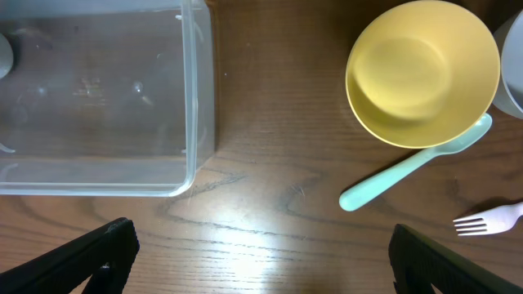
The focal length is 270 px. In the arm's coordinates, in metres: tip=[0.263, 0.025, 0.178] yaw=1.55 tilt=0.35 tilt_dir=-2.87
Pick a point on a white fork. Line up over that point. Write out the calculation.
White fork: at (494, 220)
Going straight down, the gripper lands at: (278, 162)
Offset right in the picture ≈ 0.213 m
Offset up in the picture ≈ -0.052 m
Picture right, in the arm's axes = (cos(yaw), sin(yaw)) = (cos(1.55), sin(1.55)) = (0.021, 1.000)
Picture up, in the arm's axes = (-sin(yaw), cos(yaw)) = (-1.000, 0.021)
Move = offset right * picture right + offset up * picture up = 0.213 * (0.021, 1.000) + (-0.052) * (-1.000, 0.021) = (0.056, 0.212) m
New position = tip + move = (0.263, 0.025) + (0.056, 0.212) = (0.319, 0.237) m
Distance to move = sqrt(0.056^2 + 0.212^2) = 0.219 m
Lined up to begin with (within 0.02 m)? 0.219 >= 0.02, so no
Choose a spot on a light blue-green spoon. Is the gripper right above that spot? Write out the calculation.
Light blue-green spoon: at (368, 190)
Going straight down, the gripper lands at: (278, 162)
Offset right in the picture ≈ 0.093 m
Offset up in the picture ≈ -0.026 m
Picture right, in the arm's axes = (cos(yaw), sin(yaw)) = (cos(1.55), sin(1.55)) = (0.021, 1.000)
Picture up, in the arm's axes = (-sin(yaw), cos(yaw)) = (-1.000, 0.021)
Move = offset right * picture right + offset up * picture up = 0.093 * (0.021, 1.000) + (-0.026) * (-1.000, 0.021) = (0.028, 0.092) m
New position = tip + move = (0.263, 0.025) + (0.028, 0.092) = (0.291, 0.117) m
Distance to move = sqrt(0.028^2 + 0.092^2) = 0.096 m
Lined up (within 0.02 m)? 0.096 >= 0.02, so no
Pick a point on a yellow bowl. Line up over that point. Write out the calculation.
Yellow bowl: at (422, 77)
Going straight down, the gripper lands at: (278, 162)
Offset right in the picture ≈ 0.138 m
Offset up in the picture ≈ 0.088 m
Picture right, in the arm's axes = (cos(yaw), sin(yaw)) = (cos(1.55), sin(1.55)) = (0.021, 1.000)
Picture up, in the arm's axes = (-sin(yaw), cos(yaw)) = (-1.000, 0.021)
Move = offset right * picture right + offset up * picture up = 0.138 * (0.021, 1.000) + 0.088 * (-1.000, 0.021) = (-0.085, 0.140) m
New position = tip + move = (0.263, 0.025) + (-0.085, 0.140) = (0.178, 0.165) m
Distance to move = sqrt((-0.085)^2 + 0.140^2) = 0.164 m
Lined up to begin with (within 0.02 m)? 0.164 >= 0.02, so no
